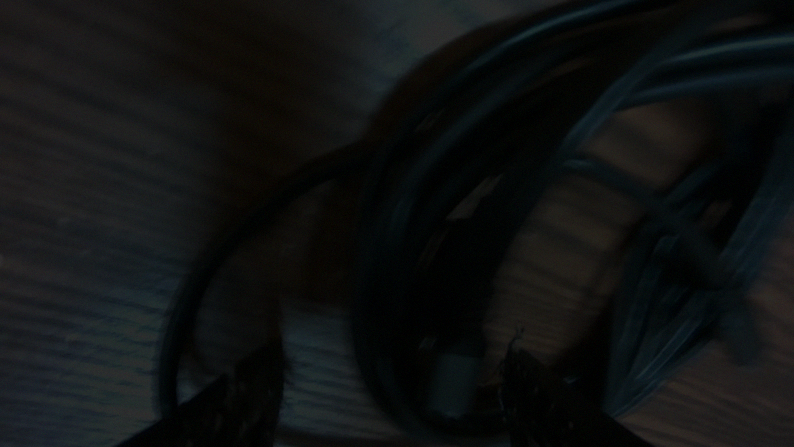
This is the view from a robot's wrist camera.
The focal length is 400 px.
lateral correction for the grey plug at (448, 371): Right.
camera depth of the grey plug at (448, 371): 91 mm.
